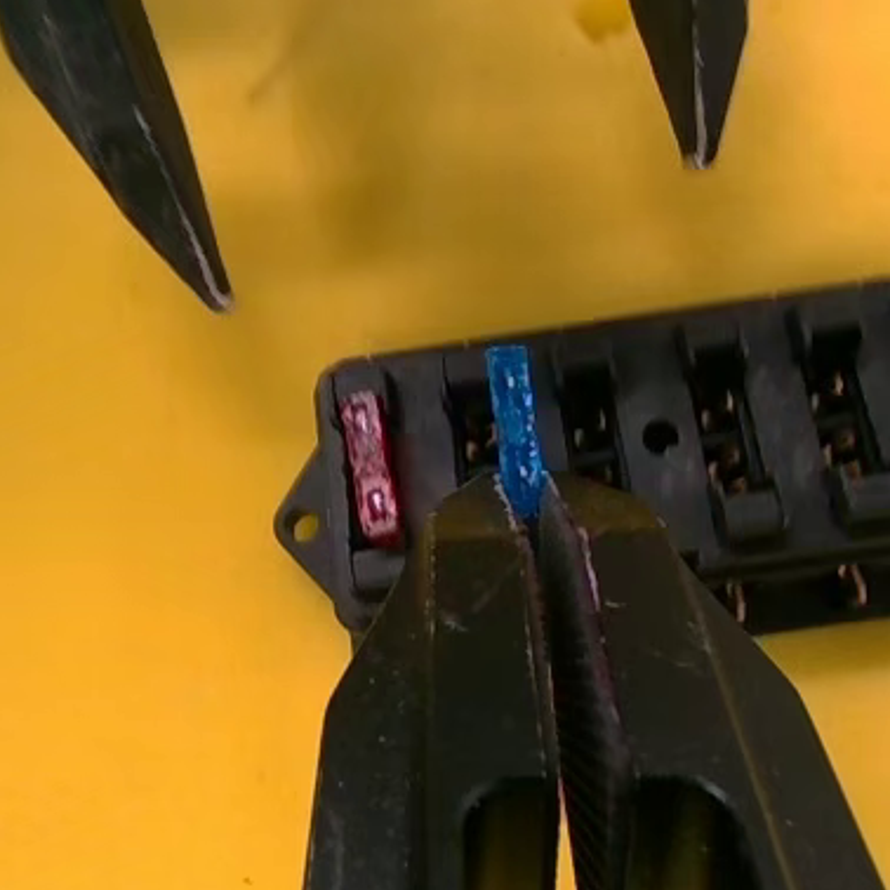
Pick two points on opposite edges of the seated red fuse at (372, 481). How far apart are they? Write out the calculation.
Physical size ≈ 2.0 cm
Edges: (359, 392), (383, 548)
Size in the image = √((383 - 359)² + (548 - 392)²) = 158 px
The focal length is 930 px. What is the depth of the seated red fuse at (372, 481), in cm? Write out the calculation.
Distance from the camera = focal length × physical size / size in the image = 930 × 2.0 / 158 = 11.8 cm
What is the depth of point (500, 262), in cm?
15.9
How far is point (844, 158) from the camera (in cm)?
16.1
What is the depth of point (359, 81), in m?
0.171
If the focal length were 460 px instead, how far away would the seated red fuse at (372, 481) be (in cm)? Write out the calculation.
Distance from the camera = focal length × physical size / size in the image = 460 × 2.0 / 158 = 5.8 cm
